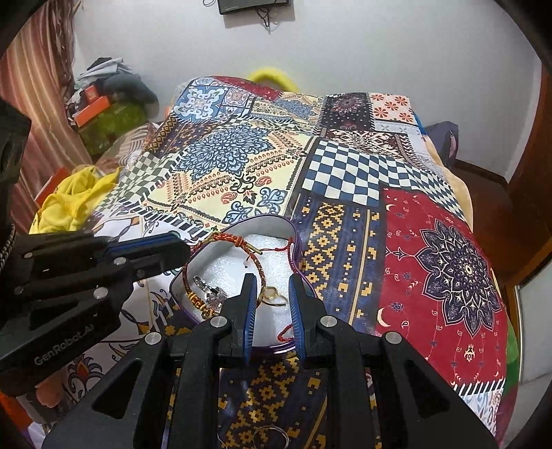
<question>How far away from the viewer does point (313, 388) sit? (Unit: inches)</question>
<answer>about 4.0 inches</answer>
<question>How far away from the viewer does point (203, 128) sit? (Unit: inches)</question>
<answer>about 16.6 inches</answer>
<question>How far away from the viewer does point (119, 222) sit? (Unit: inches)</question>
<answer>about 7.9 inches</answer>
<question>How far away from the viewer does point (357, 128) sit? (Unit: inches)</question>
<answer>about 17.9 inches</answer>
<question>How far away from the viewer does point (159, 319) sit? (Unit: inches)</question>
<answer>about 5.9 inches</answer>
